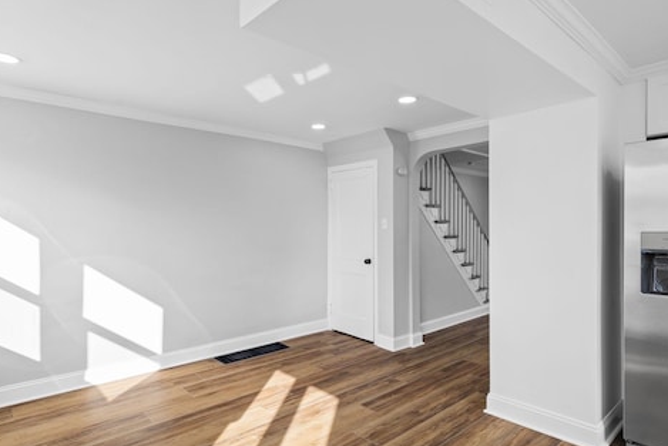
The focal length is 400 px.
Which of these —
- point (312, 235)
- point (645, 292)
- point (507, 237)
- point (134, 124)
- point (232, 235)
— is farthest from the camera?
point (312, 235)

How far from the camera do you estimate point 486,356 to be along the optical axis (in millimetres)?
4486

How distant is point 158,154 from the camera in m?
3.92

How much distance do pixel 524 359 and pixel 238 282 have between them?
2.93m

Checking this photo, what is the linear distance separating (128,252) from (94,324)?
702mm

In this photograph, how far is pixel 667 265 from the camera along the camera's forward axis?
2.50 m

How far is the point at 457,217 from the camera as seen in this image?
648 centimetres

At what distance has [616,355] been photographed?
300cm

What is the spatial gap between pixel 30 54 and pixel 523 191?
11.4 feet

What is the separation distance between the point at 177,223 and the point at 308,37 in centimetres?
288

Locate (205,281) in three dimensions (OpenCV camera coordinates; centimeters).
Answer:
(-140, 63, 425)

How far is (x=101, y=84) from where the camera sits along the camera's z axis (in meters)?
3.07

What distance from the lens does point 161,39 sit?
2.35 metres

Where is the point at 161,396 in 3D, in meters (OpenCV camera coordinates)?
(-1.47, 1.48, 3.29)

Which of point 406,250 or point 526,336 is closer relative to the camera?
point 526,336

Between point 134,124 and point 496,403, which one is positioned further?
point 134,124

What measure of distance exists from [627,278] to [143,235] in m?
3.87

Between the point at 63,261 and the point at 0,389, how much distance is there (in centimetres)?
109

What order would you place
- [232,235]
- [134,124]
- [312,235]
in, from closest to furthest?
[134,124], [232,235], [312,235]

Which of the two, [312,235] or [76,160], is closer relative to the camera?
[76,160]

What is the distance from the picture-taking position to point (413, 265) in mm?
4919

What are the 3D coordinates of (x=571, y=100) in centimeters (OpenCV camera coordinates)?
(153, -79, 272)

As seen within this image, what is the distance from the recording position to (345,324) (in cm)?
527
